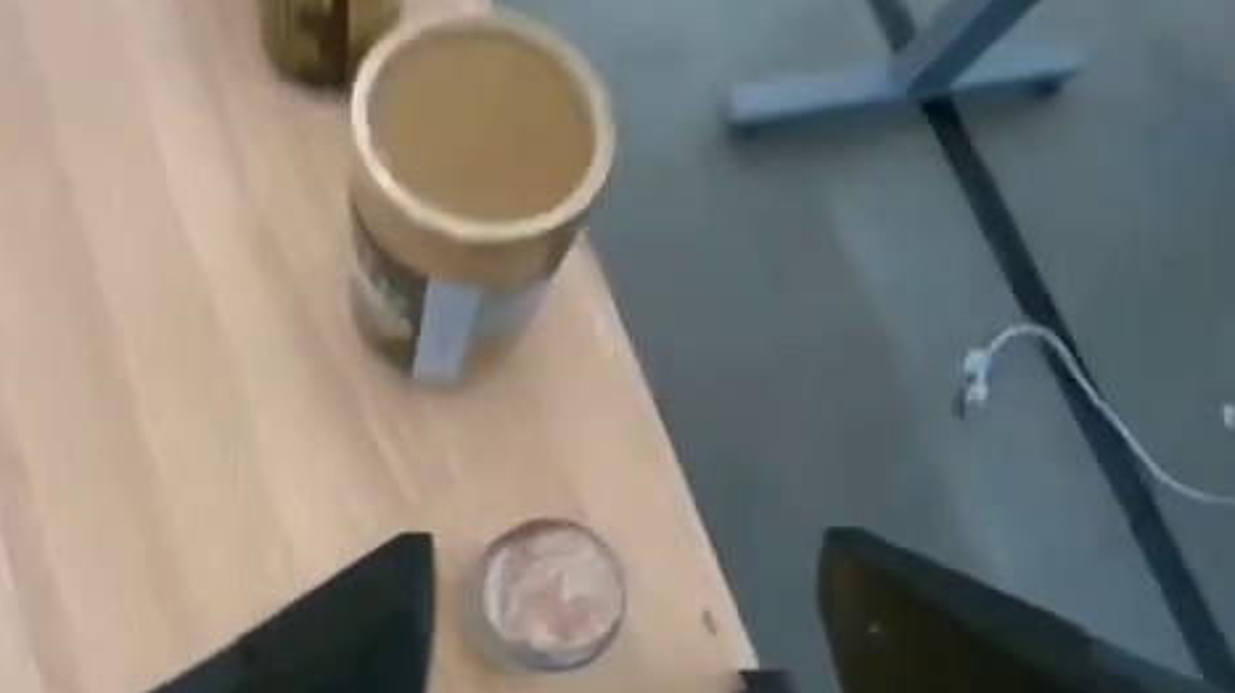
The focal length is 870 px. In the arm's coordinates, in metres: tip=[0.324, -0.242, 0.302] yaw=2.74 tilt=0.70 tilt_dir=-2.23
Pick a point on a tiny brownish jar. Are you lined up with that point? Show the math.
Tiny brownish jar: pixel (316, 48)
Where the gripper would land, going straight down: (466, 652)
Gap right in the image ≈ -0.058 m
Gap up in the image ≈ 0.186 m
Image right, in the arm's axes = (cos(yaw), sin(yaw)) = (cos(2.74), sin(2.74)) = (-0.920, 0.391)
Image up, in the arm's axes = (-sin(yaw), cos(yaw)) = (-0.391, -0.920)
Move = gap right · image right + gap up · image up = -0.058 · (-0.920, 0.391) + 0.186 · (-0.391, -0.920) = (-0.019, -0.194) m
Goal = tip + move = (0.324, -0.242) + (-0.019, -0.194) = (0.305, -0.436) m
Length of the move = √((-0.019)² + (-0.194)²) = 0.195 m
Lined up (within 0.02 m)? 0.195 ≥ 0.02, so no
